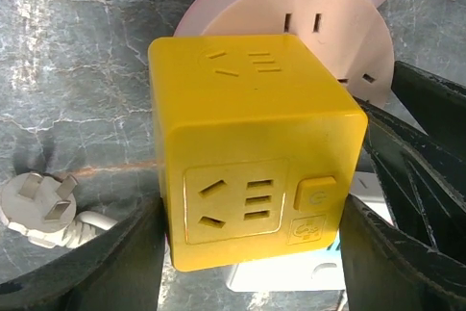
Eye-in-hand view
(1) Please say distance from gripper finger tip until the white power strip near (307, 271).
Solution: Close to 120 mm.
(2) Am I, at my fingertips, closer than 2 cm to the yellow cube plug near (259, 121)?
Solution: No
